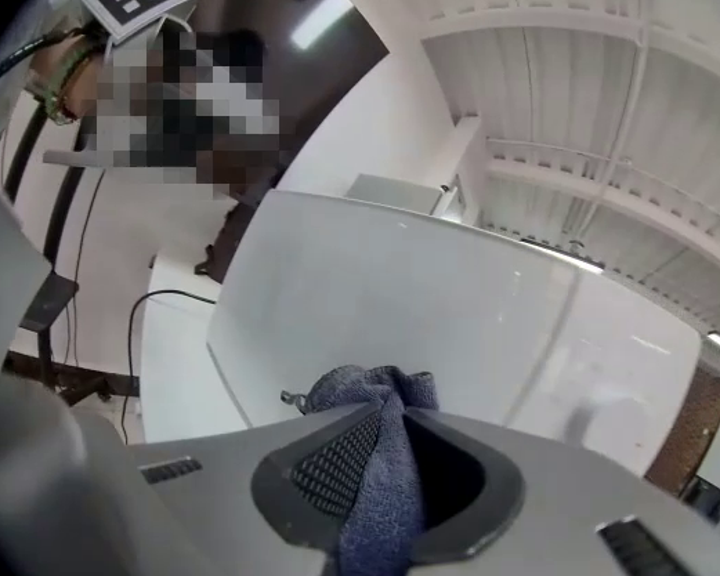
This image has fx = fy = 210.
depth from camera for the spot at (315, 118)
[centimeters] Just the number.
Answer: 50.0
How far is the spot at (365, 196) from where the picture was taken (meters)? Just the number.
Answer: 1.029
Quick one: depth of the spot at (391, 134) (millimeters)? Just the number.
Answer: 1197
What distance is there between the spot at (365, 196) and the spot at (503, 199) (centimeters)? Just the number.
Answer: 247.7
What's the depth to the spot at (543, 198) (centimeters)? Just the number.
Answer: 184.7
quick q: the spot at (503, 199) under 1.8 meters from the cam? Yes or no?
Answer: no
